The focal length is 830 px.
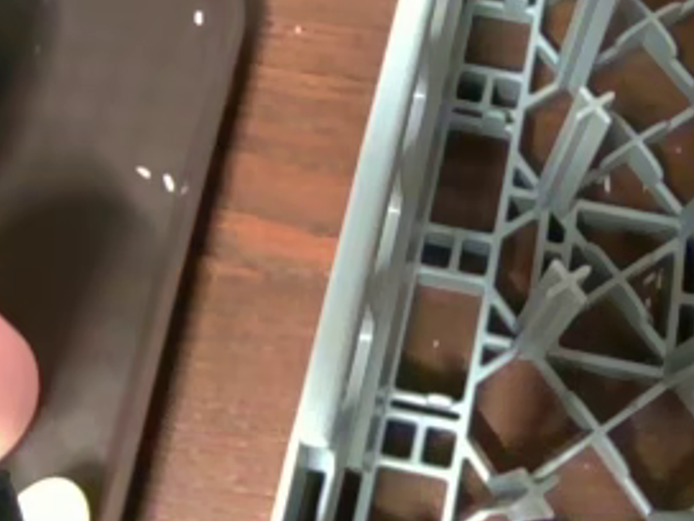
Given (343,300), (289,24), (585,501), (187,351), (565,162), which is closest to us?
(343,300)

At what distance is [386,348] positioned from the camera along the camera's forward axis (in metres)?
0.249

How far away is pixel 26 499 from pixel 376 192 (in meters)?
0.168

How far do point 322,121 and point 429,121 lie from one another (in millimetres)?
77

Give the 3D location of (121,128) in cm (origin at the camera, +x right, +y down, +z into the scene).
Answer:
(-8.9, -5.2, 33.6)

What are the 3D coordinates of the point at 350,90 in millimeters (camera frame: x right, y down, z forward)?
(2, -69, 335)

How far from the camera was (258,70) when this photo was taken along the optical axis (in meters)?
0.341

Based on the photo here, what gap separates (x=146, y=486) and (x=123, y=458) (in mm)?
15

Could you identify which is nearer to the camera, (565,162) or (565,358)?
(565,162)

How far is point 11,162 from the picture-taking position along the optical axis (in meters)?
0.335

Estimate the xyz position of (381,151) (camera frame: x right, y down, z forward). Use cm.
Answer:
(0.9, -2.8, 21.6)

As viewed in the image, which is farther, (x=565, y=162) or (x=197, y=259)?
(x=197, y=259)

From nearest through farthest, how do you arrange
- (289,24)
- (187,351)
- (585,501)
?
(585,501) → (187,351) → (289,24)

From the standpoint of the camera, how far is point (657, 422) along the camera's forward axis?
0.282 meters

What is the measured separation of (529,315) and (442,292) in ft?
0.178

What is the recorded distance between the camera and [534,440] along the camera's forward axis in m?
0.285

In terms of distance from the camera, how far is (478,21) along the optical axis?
1.077 feet

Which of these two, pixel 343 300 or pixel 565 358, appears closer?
pixel 343 300

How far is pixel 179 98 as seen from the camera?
33.7 cm

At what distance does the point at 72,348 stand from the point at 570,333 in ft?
0.589

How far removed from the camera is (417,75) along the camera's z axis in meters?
0.227

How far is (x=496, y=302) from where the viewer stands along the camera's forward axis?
287mm

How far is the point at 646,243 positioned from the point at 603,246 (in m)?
0.016
